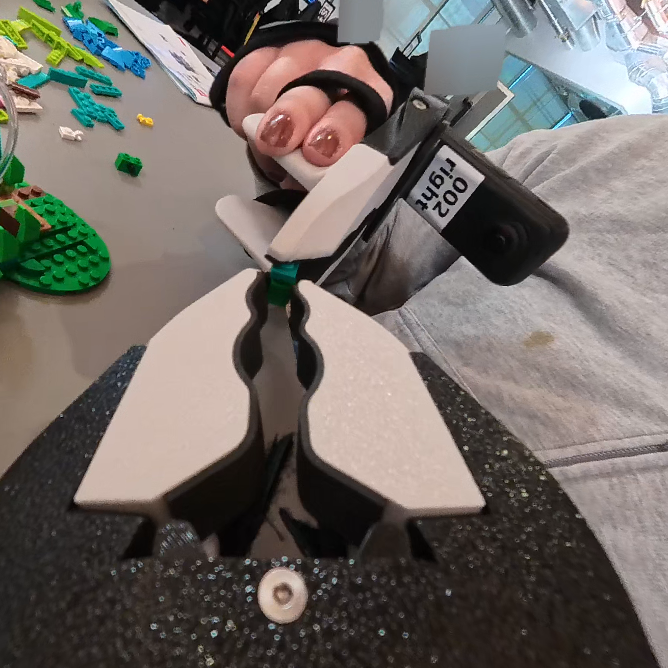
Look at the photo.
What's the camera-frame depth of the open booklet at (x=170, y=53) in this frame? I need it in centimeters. About 50 centimeters
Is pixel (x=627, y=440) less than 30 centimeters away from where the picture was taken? Yes
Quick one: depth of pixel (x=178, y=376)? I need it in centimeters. About 8 centimeters
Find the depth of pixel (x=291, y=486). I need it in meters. About 0.21 meters
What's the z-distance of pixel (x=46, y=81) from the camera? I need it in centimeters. About 27 centimeters
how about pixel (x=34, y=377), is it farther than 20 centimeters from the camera No
